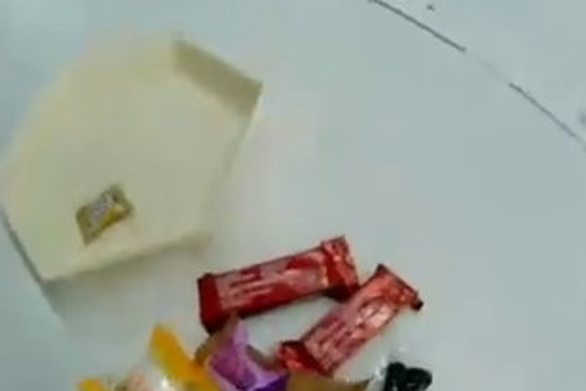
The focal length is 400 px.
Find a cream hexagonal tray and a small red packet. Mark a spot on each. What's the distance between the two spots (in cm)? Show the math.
Cream hexagonal tray: at (148, 116), depth ≈ 29.6 cm
Small red packet: at (317, 272), depth ≈ 23.9 cm
Difference across the image ≈ 18.0 cm
Depth difference = 29.6 - 23.9 = 5.7 cm
Total distance = sqrt(difference across the image^2 + depth difference^2) = sqrt(18.0^2 + 5.7^2) = 18.9 cm
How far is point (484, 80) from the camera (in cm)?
32.6
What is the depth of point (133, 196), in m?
0.266
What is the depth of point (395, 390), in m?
0.213
